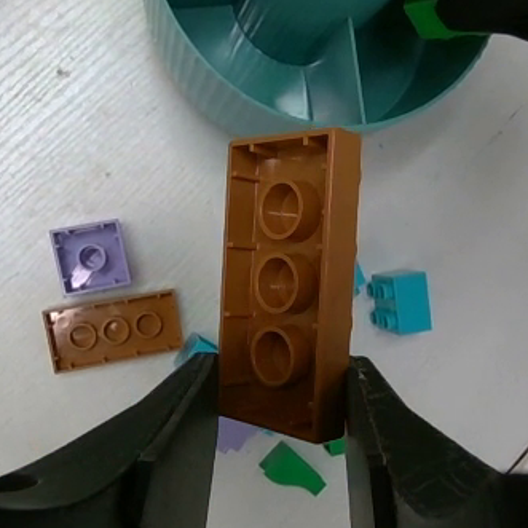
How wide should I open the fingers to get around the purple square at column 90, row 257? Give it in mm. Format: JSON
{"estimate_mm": 32}
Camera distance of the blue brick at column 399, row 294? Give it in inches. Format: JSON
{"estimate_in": 13.0}
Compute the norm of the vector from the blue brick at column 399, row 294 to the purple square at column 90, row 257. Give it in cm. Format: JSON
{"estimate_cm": 15.7}
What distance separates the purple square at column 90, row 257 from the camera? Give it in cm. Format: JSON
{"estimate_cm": 30.3}
